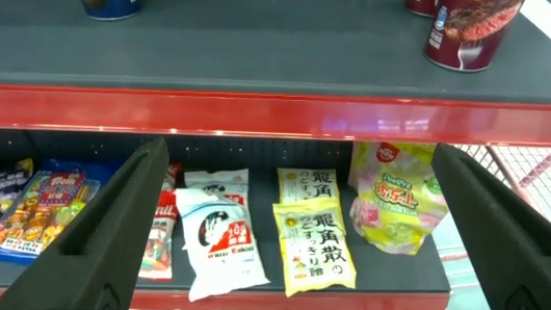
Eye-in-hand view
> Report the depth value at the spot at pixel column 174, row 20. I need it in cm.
41.8 cm
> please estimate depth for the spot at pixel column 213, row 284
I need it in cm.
56.8 cm
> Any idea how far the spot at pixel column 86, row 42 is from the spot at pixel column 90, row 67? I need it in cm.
6.1 cm
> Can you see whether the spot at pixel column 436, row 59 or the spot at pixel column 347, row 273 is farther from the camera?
The spot at pixel column 347, row 273
